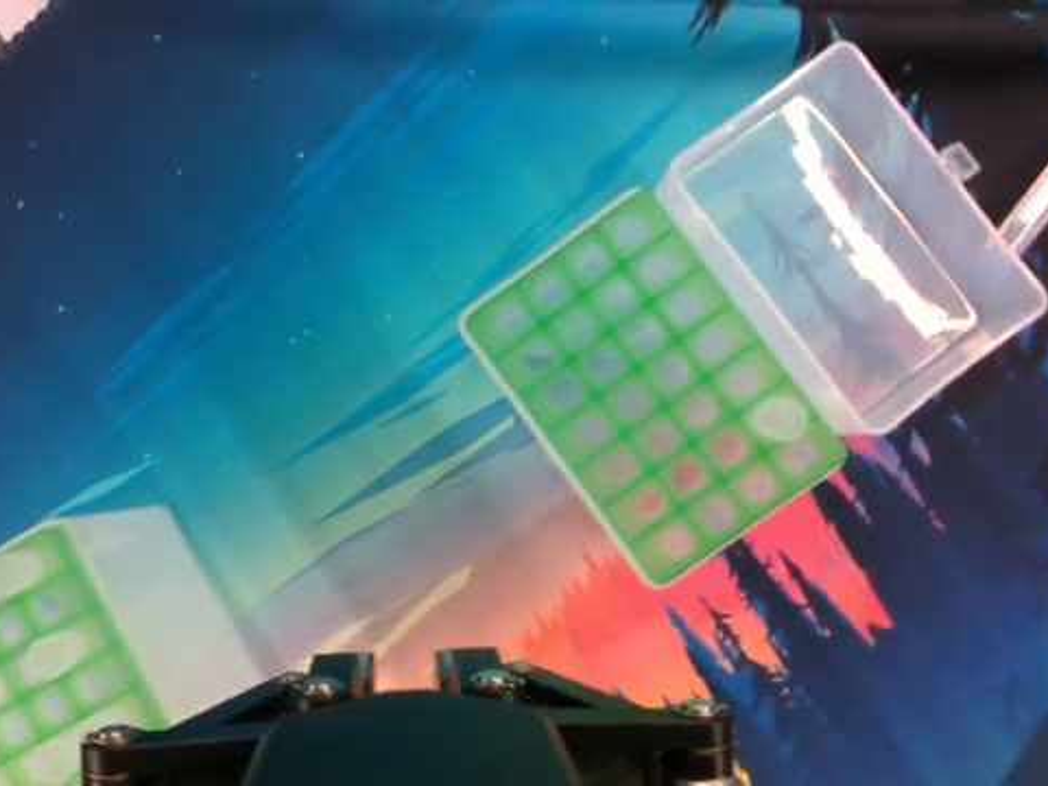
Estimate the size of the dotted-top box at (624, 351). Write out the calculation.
Physical size ~ 12.3 cm
Opposite edges: (550, 251), (753, 525)
Size in pixels = sqrt((753 - 550)**2 + (525 - 251)**2) = 341 px
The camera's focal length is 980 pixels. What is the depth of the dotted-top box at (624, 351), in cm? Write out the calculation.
Depth = focal length * physical size / size in pixels = 980 * 12.3 / 341 = 35.3 cm
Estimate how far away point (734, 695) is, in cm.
48.7
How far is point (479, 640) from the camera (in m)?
0.495
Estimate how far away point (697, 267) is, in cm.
35.8
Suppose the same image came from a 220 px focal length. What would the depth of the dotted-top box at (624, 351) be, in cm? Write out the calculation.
Depth = focal length * physical size / size in pixels = 220 * 12.3 / 341 = 7.9 cm
